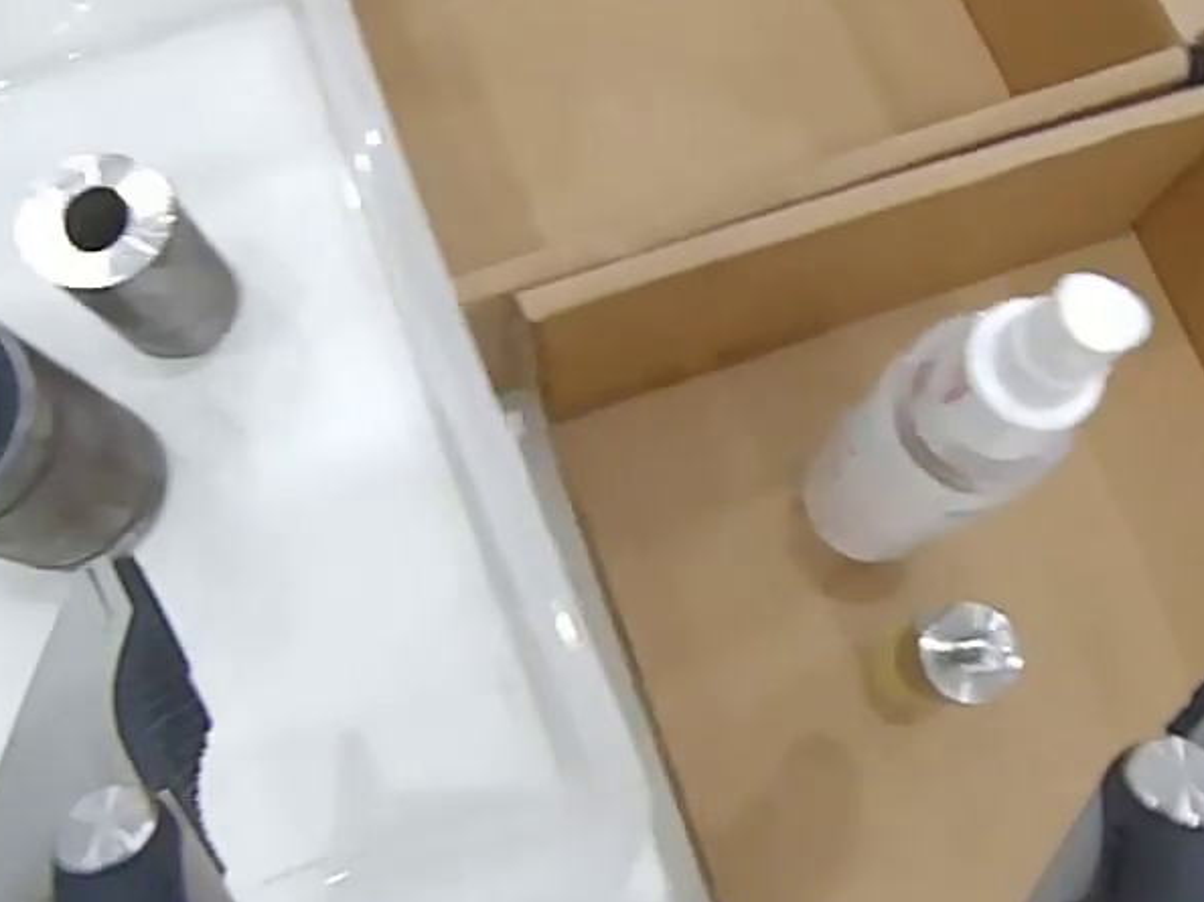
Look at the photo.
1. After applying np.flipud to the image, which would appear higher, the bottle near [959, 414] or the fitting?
The fitting
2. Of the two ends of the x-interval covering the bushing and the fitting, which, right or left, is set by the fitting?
Right
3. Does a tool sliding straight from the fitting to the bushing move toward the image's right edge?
No
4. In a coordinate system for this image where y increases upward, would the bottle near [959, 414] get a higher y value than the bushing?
No
